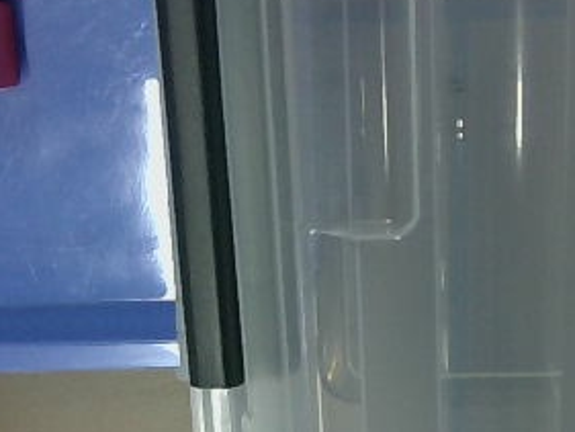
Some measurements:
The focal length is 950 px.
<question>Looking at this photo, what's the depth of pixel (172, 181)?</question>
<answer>273 mm</answer>
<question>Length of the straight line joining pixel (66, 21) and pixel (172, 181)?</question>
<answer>197 mm</answer>
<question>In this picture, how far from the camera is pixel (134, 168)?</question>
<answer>451 mm</answer>
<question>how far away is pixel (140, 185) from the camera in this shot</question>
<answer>453 mm</answer>
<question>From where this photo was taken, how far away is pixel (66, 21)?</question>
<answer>442 mm</answer>
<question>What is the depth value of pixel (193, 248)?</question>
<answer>275 mm</answer>
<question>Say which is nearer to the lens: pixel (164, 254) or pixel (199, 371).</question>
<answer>pixel (199, 371)</answer>
